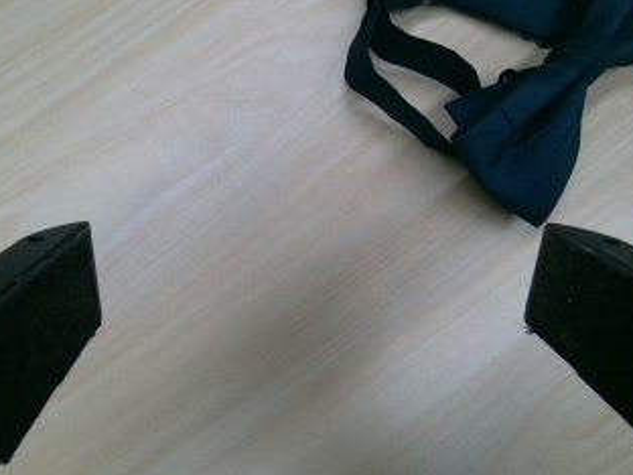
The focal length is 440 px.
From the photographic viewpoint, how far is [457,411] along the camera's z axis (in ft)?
0.533

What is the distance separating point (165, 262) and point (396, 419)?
0.341 ft

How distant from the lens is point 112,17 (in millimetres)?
179

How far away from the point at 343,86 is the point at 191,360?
0.401ft

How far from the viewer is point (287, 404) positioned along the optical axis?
0.161 metres

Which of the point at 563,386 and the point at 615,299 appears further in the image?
the point at 563,386

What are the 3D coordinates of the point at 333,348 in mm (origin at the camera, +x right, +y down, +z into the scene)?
(6, 41, 164)

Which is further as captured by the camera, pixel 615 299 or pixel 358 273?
pixel 358 273

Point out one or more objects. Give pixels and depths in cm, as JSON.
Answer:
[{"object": "dark fabric", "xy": [532, 116], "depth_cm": 15.3}]

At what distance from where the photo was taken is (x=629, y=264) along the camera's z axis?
2.97 inches

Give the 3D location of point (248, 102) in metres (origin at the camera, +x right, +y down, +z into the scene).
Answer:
(-0.028, -0.054, 0.176)

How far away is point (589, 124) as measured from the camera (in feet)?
0.583

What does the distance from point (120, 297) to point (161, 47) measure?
104 millimetres

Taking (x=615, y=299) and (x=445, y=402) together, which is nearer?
(x=615, y=299)

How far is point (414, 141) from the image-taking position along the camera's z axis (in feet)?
0.575

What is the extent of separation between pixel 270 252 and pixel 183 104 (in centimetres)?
7.0

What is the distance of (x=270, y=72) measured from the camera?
17.8cm

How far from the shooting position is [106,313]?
6.43 inches
